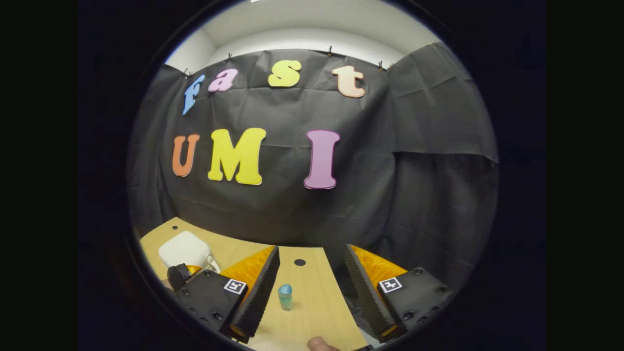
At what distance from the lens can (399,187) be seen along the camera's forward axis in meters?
0.82

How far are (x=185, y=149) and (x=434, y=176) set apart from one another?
1460mm

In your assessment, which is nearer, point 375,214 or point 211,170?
point 211,170

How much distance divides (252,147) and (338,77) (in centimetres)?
72.7

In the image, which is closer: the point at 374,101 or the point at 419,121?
the point at 419,121

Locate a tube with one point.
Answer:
(285, 296)

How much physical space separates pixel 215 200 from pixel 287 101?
0.73m

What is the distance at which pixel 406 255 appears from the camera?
0.68 meters

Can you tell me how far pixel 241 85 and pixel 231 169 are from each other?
1.971 ft

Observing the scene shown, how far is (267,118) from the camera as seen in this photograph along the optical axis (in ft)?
2.36

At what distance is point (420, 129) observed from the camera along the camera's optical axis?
25.99 inches

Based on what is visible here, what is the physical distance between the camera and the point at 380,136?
83.0 cm

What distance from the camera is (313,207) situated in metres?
0.77

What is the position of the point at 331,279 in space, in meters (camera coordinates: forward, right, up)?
(0.521, 0.077, -0.487)

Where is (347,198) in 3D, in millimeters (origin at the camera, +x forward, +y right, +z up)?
(806, 181, -119)

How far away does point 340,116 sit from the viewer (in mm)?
759

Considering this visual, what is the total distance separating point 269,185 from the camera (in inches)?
28.45
